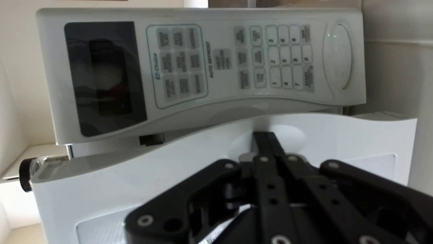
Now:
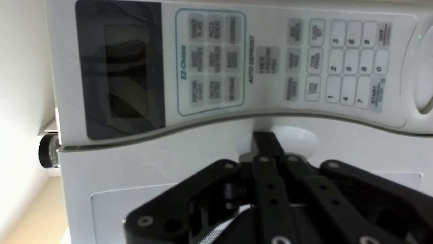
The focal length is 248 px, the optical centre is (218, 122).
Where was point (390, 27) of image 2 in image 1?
[308, 28]
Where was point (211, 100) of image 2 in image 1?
[182, 94]
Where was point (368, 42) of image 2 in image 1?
[294, 39]
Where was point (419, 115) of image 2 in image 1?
[342, 91]
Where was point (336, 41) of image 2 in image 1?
[271, 41]
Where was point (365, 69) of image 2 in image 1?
[296, 60]
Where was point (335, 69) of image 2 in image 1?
[274, 61]
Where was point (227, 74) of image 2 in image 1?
[192, 72]
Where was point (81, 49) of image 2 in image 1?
[70, 62]
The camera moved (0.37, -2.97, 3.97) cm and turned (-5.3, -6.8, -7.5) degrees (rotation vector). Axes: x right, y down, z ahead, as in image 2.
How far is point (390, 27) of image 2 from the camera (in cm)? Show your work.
Match in image 1: (308, 28)
Lens distortion: small
Without the rotation = (308, 28) rotated by (5.3, 6.8, 7.5) degrees = (362, 11)
Shift in x = 362 − 390 = -28 px
Pixels from centre = 362 − 218 = 144 px
Depth = (focal length × move right − pixels from centre × move ahead) / shift = (248 × 0.37 − 144 × 3.97) / (-28) = (91.76 − 571.68) / (-28) = -479.92 / (-28) = 17.1 cm
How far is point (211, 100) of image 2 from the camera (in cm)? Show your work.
Match in image 1: (182, 94)
Lens distortion: small
Without the rotation = (182, 94) rotated by (5.3, 6.8, 7.5) degrees = (217, 68)
Shift in y = 68 − 100 = -32 px
Pixels from centre = 68 − 122 = -54 px
Depth = (focal length × move down − pixels from centre × move ahead) / shift = (248 × (-2.97) − (-54) × 3.97) / (-32) = (-736.56 − (-214.38)) / (-32) = -522.18 / (-32) = 16.3 cm
